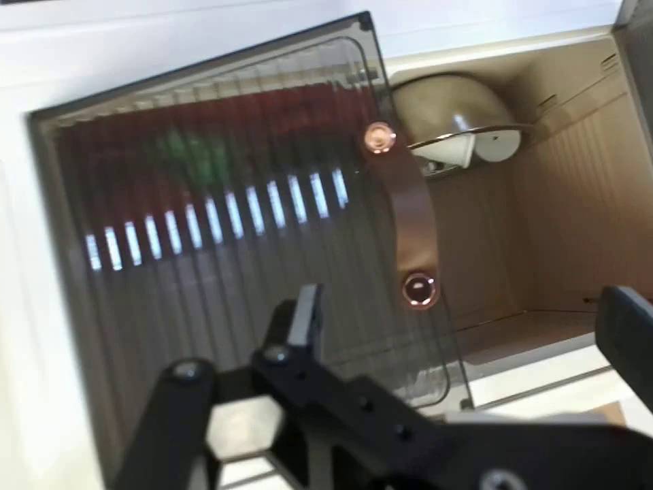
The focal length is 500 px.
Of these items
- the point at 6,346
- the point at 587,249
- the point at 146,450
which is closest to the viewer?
the point at 146,450

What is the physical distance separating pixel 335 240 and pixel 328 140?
0.063 m

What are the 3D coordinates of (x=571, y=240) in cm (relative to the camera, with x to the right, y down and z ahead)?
(26.7, -0.5, 52.5)

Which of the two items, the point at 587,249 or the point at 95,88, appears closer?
the point at 95,88

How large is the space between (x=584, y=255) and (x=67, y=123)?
47.9 centimetres

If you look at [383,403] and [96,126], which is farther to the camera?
[96,126]

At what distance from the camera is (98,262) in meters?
0.286

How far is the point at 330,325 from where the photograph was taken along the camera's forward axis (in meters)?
0.300

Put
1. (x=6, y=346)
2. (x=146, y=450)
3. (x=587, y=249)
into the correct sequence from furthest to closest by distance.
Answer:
(x=587, y=249), (x=6, y=346), (x=146, y=450)

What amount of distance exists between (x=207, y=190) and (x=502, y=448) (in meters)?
0.250

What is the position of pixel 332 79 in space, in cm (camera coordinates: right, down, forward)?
(0.4, -10.4, 31.4)

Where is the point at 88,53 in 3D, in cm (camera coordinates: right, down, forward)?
(-13.3, -10.8, 29.2)

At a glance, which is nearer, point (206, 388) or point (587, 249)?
point (206, 388)

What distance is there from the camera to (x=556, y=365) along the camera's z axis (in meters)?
0.336

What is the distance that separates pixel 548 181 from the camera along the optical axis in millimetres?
541

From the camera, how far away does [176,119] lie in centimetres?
30.0

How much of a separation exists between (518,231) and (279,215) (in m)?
0.402

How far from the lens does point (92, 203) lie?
28.9cm

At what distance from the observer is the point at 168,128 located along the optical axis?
299mm

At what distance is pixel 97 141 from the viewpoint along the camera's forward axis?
0.293 metres

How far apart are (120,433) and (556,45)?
36.9cm

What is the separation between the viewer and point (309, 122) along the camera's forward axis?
12.31 inches

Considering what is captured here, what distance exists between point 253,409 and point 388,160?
22.5cm
